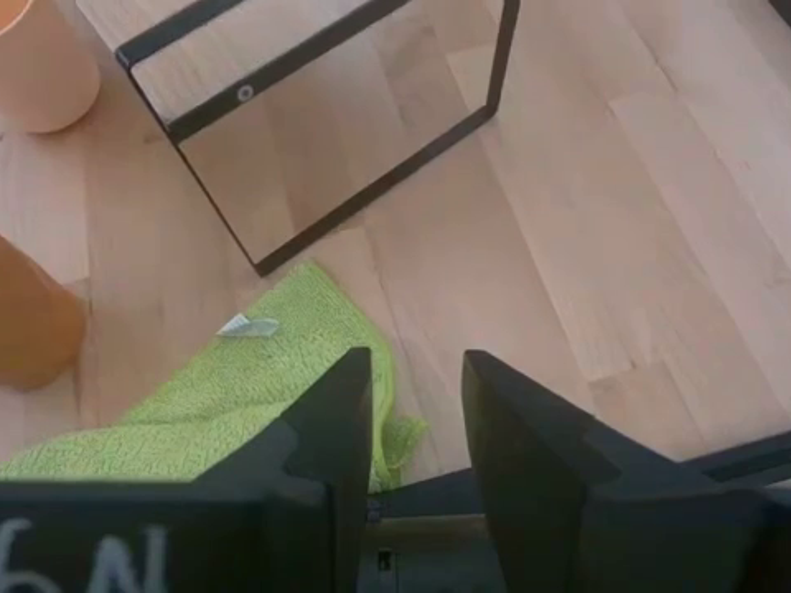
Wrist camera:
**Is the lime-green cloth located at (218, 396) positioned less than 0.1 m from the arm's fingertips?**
nope

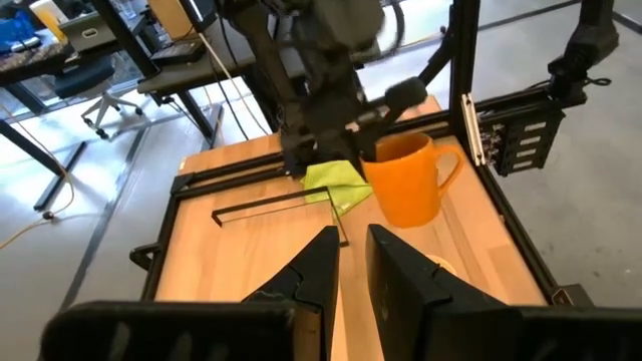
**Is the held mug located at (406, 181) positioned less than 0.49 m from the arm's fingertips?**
yep

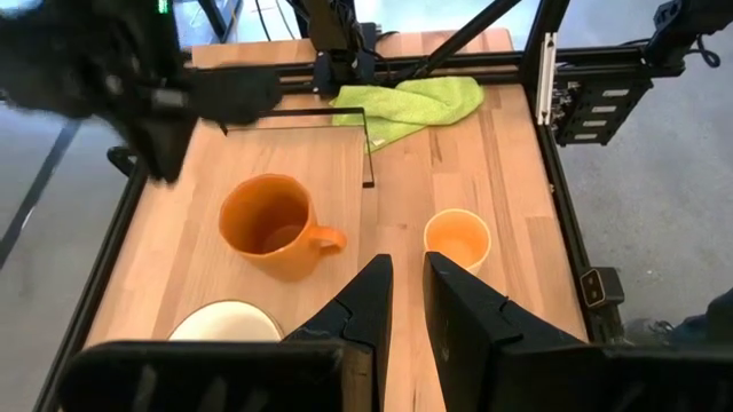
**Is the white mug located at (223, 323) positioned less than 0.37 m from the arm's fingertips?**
yep

